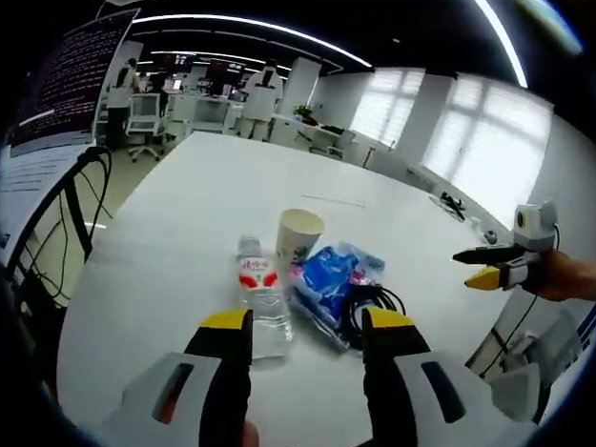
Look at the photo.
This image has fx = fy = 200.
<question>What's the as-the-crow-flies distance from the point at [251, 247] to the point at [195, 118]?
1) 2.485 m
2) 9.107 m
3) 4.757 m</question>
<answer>1</answer>
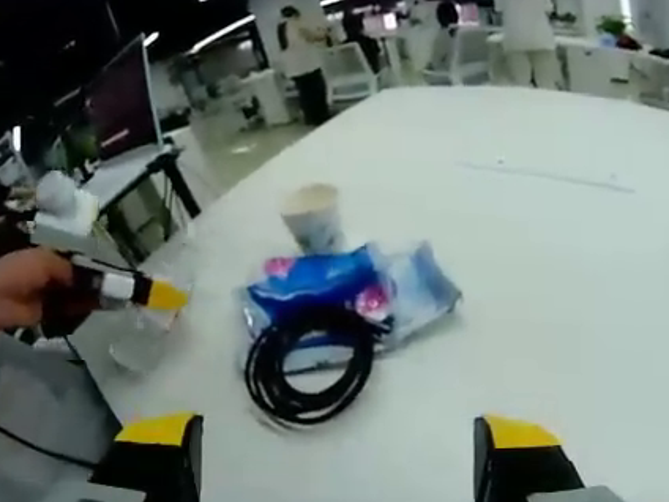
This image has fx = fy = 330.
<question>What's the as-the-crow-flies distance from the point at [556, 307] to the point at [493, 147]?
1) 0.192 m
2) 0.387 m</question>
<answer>2</answer>
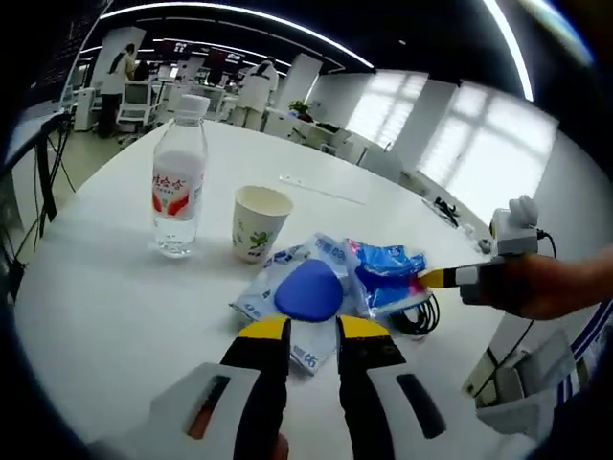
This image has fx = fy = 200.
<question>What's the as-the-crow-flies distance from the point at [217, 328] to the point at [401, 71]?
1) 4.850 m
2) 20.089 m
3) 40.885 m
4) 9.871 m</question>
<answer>1</answer>
